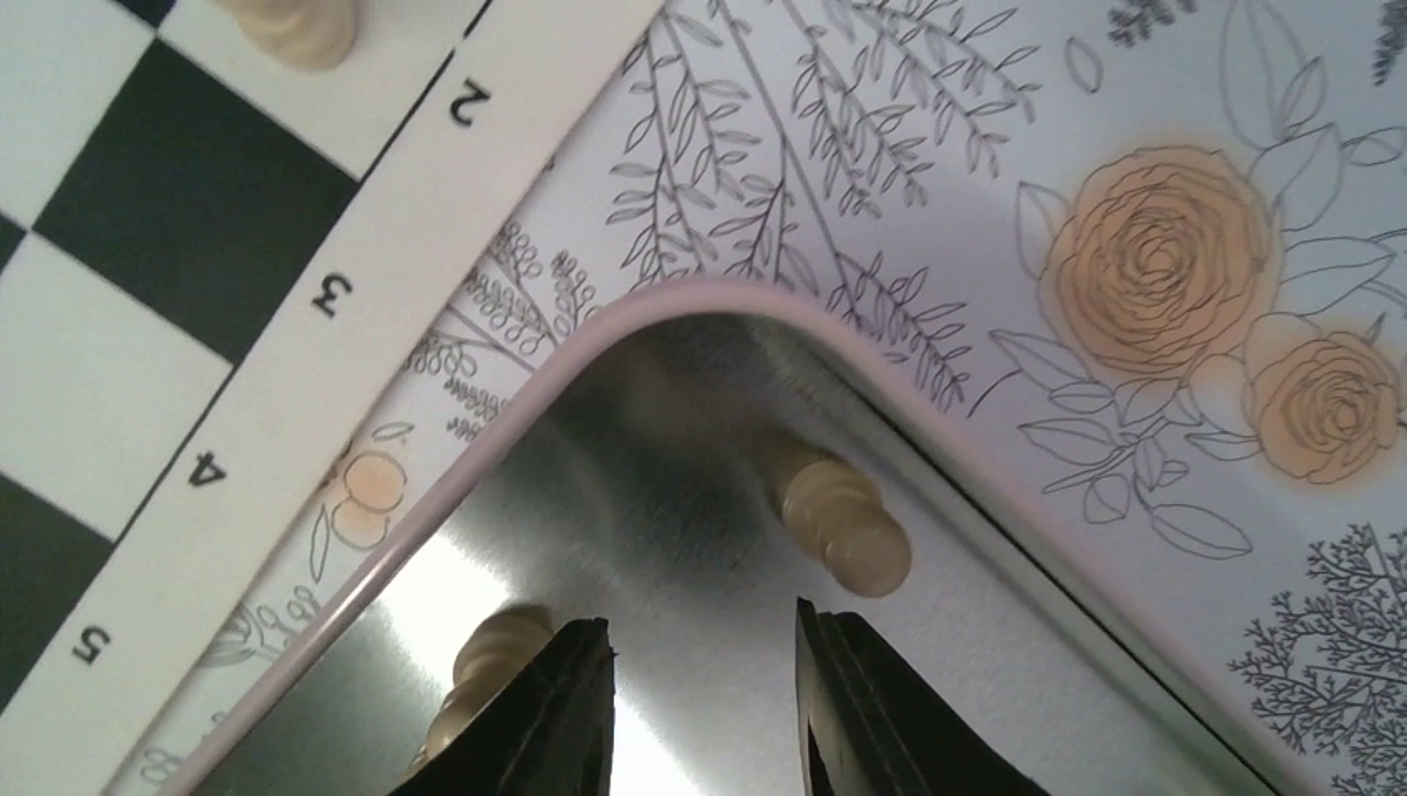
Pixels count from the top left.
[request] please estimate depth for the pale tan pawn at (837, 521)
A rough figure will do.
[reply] Looks like 11 cm.
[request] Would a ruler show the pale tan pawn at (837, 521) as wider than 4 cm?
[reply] No
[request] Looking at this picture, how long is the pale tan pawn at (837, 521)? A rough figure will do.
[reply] 3 cm.
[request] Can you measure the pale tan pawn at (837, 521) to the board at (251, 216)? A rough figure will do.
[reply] roughly 10 cm
